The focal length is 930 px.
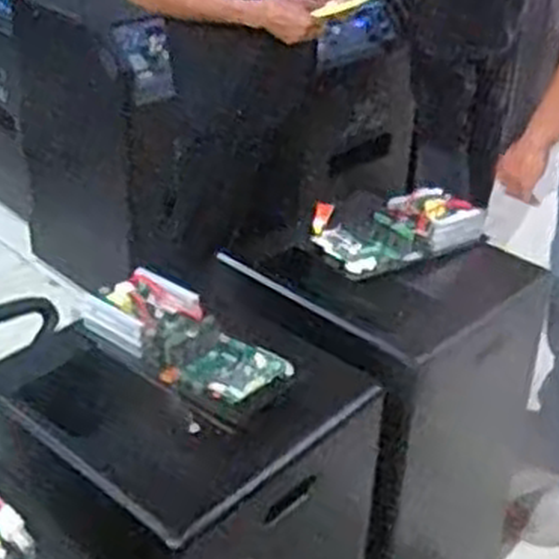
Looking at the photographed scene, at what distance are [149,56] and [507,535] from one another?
134.6 cm

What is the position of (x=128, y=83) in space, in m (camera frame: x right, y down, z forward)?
(-0.379, -0.491, 2.295)

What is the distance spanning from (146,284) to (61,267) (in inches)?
62.03

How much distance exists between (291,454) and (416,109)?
1.731m

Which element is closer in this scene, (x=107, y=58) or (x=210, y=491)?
(x=210, y=491)

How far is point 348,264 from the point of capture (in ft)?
4.841

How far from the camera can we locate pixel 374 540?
1429 mm

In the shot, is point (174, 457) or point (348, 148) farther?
point (348, 148)

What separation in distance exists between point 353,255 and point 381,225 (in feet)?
0.329

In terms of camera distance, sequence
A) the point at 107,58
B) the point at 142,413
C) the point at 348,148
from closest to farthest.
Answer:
the point at 142,413 → the point at 107,58 → the point at 348,148

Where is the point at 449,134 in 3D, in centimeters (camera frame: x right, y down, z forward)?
(49.0, -41.6, 266.7)

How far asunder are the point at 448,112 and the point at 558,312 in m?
0.992

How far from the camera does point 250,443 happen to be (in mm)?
1181

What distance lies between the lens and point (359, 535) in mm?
1381

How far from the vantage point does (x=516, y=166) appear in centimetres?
162.0

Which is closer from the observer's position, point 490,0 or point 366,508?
point 366,508

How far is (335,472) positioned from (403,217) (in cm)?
49.2

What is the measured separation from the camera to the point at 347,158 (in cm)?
276.0

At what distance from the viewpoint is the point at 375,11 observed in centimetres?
256.2

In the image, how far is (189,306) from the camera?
1.328 m

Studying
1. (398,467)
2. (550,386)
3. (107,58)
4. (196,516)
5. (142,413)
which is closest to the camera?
(196,516)

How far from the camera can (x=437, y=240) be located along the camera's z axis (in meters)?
1.547

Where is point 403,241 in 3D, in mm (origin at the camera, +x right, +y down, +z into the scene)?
(205, -63, 1554)
